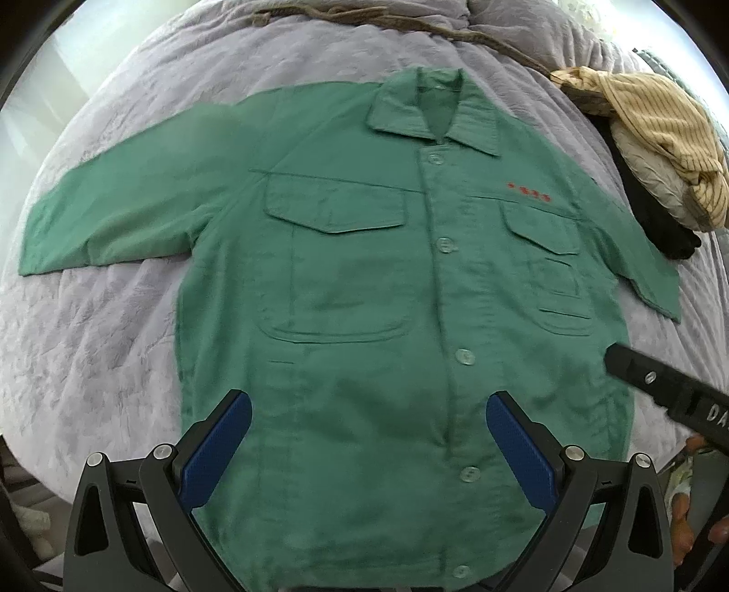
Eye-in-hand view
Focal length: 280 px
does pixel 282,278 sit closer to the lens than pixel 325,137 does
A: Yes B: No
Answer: A
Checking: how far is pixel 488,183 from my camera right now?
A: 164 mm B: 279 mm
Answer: B
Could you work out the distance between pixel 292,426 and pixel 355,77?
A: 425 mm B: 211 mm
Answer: A
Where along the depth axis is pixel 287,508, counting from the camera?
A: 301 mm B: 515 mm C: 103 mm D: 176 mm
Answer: D
